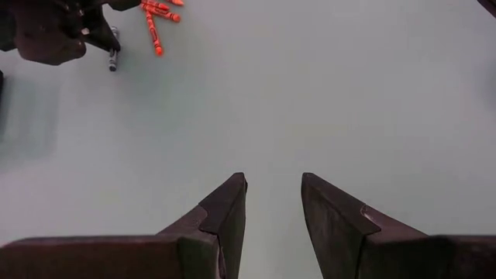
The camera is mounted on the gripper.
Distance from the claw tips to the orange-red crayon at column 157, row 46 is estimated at 314 mm.
